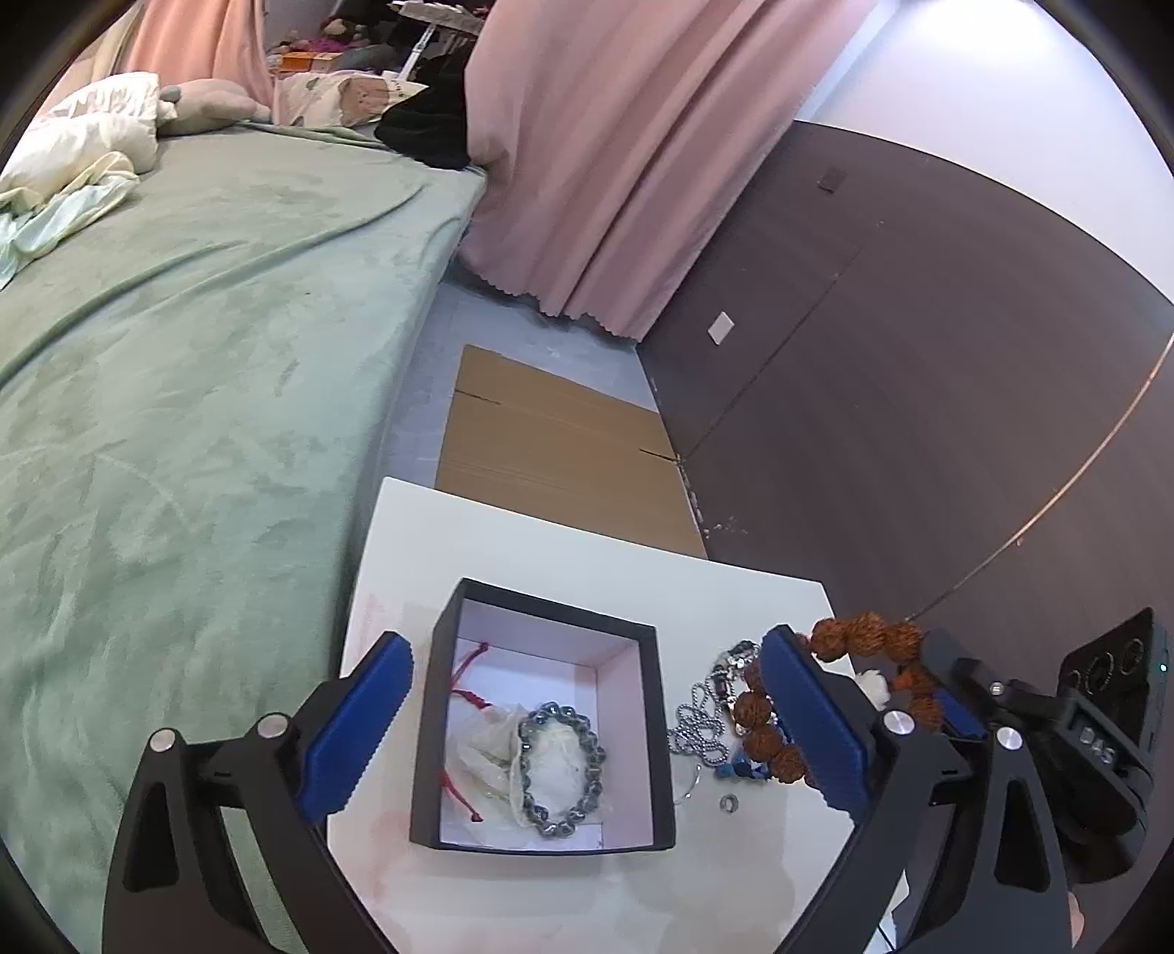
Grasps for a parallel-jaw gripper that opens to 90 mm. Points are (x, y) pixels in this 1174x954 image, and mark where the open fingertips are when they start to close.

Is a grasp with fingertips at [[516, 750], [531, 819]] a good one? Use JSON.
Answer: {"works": false, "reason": "too_narrow"}

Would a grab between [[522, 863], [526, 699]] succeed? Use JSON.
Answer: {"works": true}

